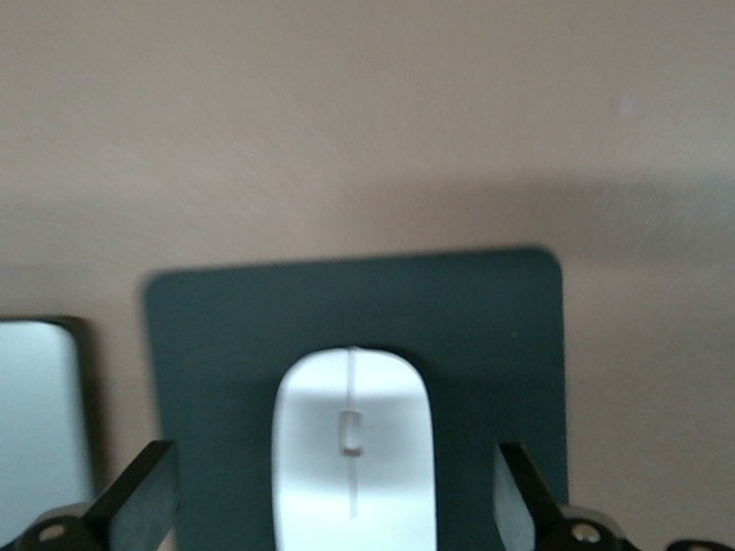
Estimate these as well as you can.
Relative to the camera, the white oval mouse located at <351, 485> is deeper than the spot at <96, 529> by 8.5 centimeters.
